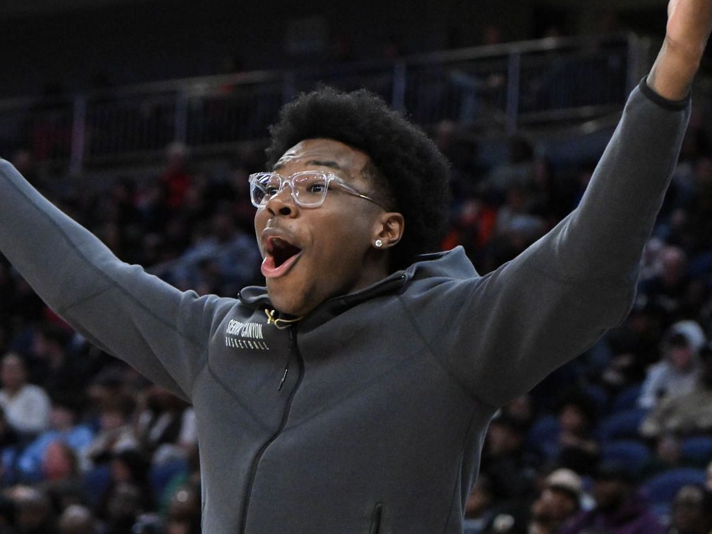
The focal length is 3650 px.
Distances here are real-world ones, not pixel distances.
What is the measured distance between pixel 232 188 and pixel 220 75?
201 inches

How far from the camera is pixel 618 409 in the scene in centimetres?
1795

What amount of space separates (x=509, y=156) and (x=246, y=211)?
185 cm

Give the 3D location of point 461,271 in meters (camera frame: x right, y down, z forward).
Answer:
(0.15, 0.01, 5.25)

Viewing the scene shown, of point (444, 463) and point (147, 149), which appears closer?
point (444, 463)

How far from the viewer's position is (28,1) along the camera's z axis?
110 ft

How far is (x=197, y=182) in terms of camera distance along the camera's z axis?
26833 mm

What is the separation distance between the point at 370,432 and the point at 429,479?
102mm

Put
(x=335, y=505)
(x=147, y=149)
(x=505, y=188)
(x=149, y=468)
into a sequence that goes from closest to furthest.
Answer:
(x=335, y=505)
(x=149, y=468)
(x=505, y=188)
(x=147, y=149)

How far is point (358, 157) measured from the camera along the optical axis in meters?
5.33

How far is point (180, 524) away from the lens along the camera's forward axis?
49.9 ft

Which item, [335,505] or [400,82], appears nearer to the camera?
[335,505]

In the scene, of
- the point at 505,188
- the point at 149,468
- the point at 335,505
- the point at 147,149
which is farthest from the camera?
the point at 147,149

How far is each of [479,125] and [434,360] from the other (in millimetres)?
21651

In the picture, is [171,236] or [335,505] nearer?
[335,505]

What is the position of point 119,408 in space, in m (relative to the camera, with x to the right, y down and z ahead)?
(-1.28, 0.76, 19.77)

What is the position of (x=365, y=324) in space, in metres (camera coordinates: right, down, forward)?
(0.01, 0.08, 5.02)

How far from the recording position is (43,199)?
19.3ft

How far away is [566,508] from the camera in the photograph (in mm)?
14209

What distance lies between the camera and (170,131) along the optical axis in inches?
1163

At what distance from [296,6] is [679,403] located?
1544 centimetres

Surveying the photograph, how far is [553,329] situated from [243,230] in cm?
2021

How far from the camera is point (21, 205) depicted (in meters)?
5.70
